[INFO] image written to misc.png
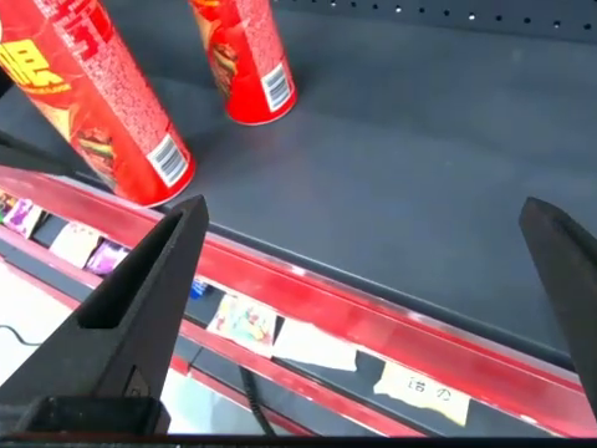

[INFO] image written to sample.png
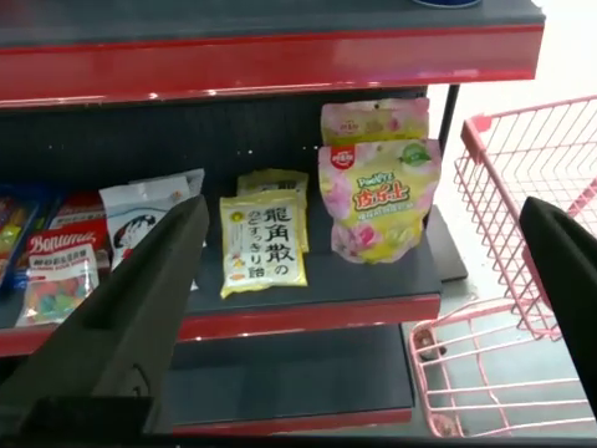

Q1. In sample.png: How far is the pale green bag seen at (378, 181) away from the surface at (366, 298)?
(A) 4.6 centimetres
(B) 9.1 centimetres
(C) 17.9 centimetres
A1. C

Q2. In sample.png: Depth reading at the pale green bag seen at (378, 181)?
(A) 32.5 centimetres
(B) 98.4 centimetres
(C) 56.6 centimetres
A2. C

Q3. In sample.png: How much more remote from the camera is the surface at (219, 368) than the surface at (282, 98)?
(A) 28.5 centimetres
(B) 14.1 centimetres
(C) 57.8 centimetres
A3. A

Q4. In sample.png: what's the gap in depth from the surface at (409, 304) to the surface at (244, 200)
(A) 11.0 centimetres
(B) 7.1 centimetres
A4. A

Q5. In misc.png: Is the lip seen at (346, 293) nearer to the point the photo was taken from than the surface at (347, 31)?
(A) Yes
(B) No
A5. A

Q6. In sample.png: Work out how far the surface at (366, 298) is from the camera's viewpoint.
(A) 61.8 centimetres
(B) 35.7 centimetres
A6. A

